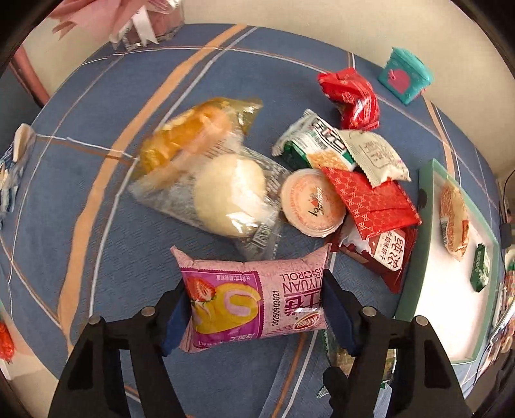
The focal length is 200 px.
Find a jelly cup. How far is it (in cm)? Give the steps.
Pixel: (311, 204)
Edges: (292, 173), (329, 234)
Apparent size = sqrt((329 - 292)^2 + (234 - 173)^2) = 71 px
True size: about 4.8 cm
Distance from the camera = focal length * true size / apparent size = 200 * 4.8 / 71 = 13.5 cm
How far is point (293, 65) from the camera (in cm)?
21.4
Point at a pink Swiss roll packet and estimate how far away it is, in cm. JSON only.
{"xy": [255, 302], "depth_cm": 8.7}
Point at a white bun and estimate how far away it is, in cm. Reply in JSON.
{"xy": [229, 195], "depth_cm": 11.3}
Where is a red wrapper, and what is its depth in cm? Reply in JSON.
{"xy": [351, 97], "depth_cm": 15.5}
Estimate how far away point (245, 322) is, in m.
0.086
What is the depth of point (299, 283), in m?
0.095
